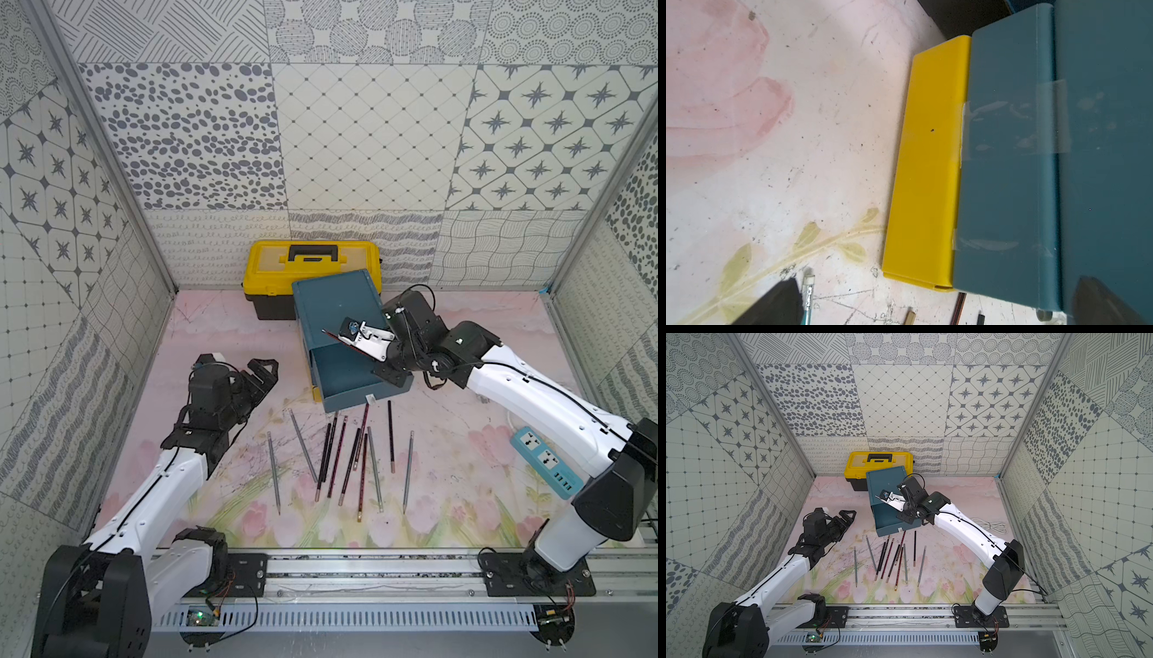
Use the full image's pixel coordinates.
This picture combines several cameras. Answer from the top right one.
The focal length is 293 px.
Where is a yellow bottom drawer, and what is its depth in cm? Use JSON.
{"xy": [927, 156], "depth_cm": 25.8}
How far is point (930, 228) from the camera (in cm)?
23.0
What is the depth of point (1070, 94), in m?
0.196
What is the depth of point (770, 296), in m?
0.084
